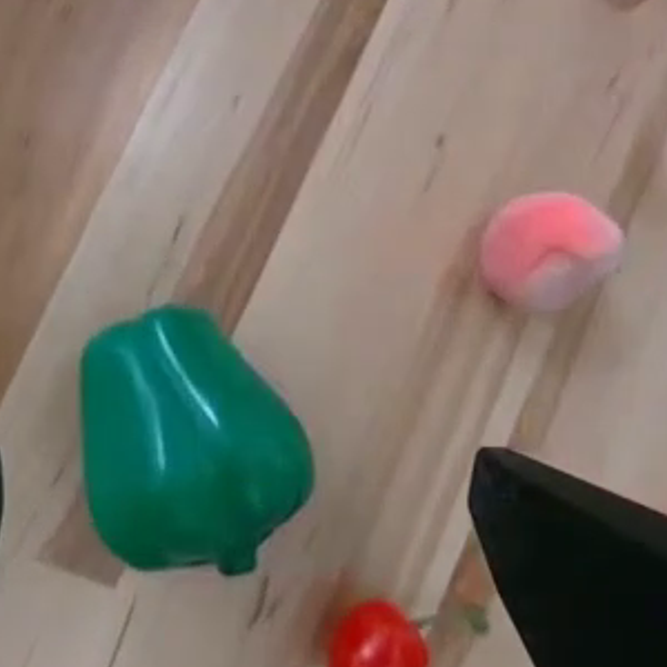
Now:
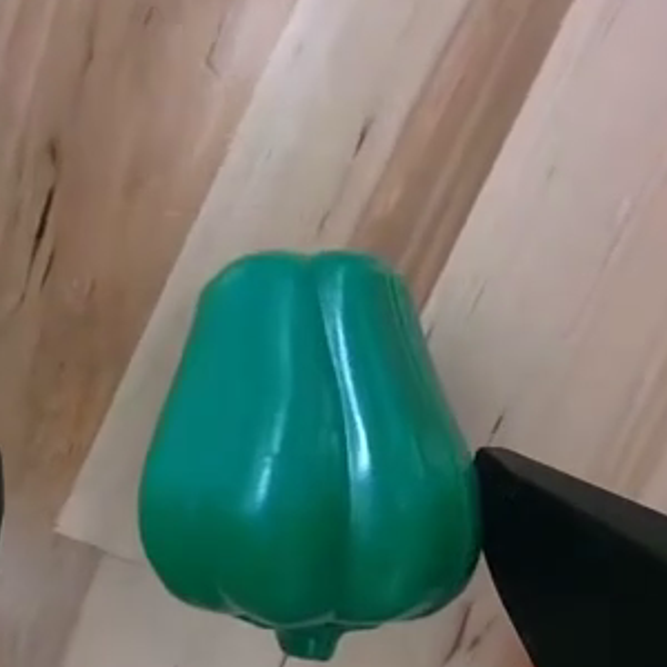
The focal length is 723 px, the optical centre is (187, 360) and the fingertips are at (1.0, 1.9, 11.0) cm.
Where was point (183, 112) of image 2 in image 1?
[49, 211]
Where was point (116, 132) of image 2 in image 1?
[0, 223]
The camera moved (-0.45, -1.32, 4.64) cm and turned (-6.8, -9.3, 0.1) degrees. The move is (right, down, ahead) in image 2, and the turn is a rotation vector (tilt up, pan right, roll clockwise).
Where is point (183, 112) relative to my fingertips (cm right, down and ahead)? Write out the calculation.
In image 1: (49, 211)
Lens distortion: small
With the camera's turn undone = (49, 211) rotated by (6.8, 9.3, -0.1) degrees = (165, 122)
Parallax in x = 165 − 183 = -18 px
Pixels from centre = 165 − 187 = -22 px
Depth = (focal length × move right − pixels from centre × move ahead) / parallax = (723 × (-0.45) − (-22) × 4.64) / (-18) = (-325.35 − (-102.08)) / (-18) = -223.27 / (-18) = 12.4 cm
Right of the camera = (x − centre x) × depth / focal length = (183 − 187) × 12.4 / 723 = -0.1 cm
Down from the camera = (y − centre y) × depth / focal length = (112 − 360) × 12.4 / 723 = -4.3 cm
From the fingertips = (right, down, depth) − fingertips = (-0.1, -4.3, 12.4) − (1.0, 1.9, 11.0) = (-1.1, -6.2, 1.4) cm
Between the fingers? no
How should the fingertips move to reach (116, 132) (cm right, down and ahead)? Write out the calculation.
In image 1: (0, 223)
Lens distortion: small
With the camera's turn undone = (0, 223) rotated by (6.8, 9.3, -0.1) degrees = (117, 137)
Parallax in y = 137 − 132 = 5 px, too small to triangulate
Depth ≈ 12.0 cm
Right of the camera = (x − centre x) × depth / focal length = (116 − 187) × 12.0 / 723 = -1.2 cm
Down from the camera = (y − centre y) × depth / focal length = (132 − 360) × 12.0 / 723 = -3.8 cm
From the fingertips = (right, down, depth) − fingertips = (-1.2, -3.8, 12.0) − (1.0, 1.9, 11.0) = (-2.2, -5.7, 1.0) cm
Between the fingers? no
